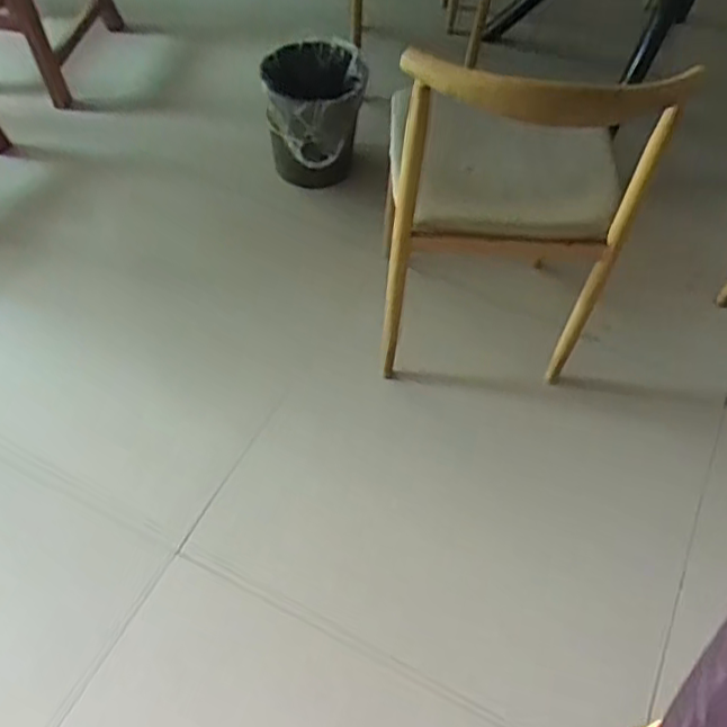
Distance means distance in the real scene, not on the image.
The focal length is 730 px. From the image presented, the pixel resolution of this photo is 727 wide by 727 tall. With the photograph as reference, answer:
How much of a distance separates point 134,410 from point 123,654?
995mm

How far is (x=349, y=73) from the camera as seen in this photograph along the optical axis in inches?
58.36

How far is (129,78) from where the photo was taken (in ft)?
5.483

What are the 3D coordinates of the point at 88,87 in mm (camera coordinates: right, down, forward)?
(-628, -631, 1668)

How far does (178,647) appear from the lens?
3.749ft

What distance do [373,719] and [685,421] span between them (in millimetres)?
857

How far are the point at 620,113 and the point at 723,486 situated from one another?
84.7 cm

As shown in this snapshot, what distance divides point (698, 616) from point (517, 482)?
0.395m

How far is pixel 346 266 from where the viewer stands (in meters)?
1.769

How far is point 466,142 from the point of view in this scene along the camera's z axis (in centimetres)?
107.9

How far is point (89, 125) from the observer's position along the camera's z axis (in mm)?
1583

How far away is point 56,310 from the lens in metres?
1.866

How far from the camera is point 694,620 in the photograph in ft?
4.254

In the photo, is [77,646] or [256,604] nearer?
[256,604]

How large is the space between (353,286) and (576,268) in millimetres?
547

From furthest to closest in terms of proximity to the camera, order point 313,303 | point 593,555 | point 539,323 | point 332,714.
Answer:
point 313,303, point 539,323, point 593,555, point 332,714

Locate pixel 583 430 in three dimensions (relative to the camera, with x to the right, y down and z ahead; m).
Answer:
(0.442, 0.134, 1.467)

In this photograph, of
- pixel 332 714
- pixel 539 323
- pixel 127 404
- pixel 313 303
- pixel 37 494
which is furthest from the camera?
pixel 127 404

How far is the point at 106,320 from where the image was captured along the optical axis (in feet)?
6.247

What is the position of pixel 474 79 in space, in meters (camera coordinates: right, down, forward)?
(0.131, -0.336, 0.864)

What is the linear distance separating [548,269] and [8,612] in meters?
1.242

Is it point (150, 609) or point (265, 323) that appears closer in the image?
point (150, 609)

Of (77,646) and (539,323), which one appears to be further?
(539,323)
